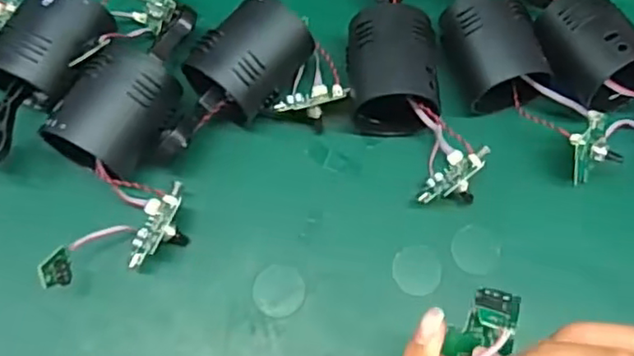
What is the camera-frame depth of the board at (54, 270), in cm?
33.6
